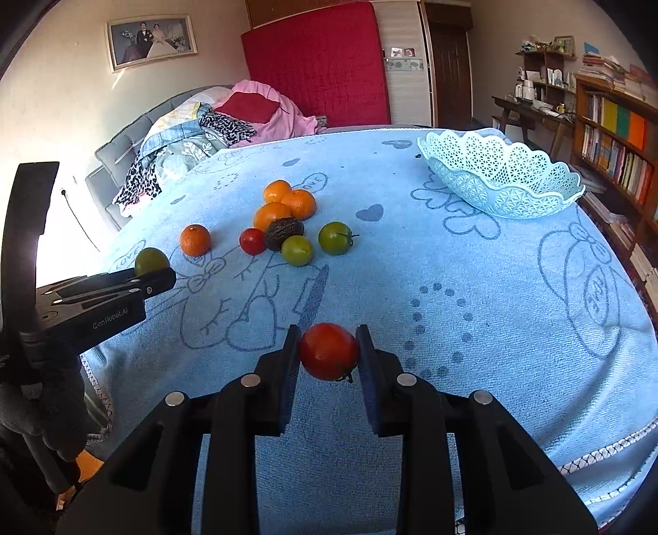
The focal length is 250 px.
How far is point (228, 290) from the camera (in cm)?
22.2
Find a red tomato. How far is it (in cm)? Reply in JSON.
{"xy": [329, 351], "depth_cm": 10.6}
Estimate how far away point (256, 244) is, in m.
0.244
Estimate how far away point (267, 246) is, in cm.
23.6
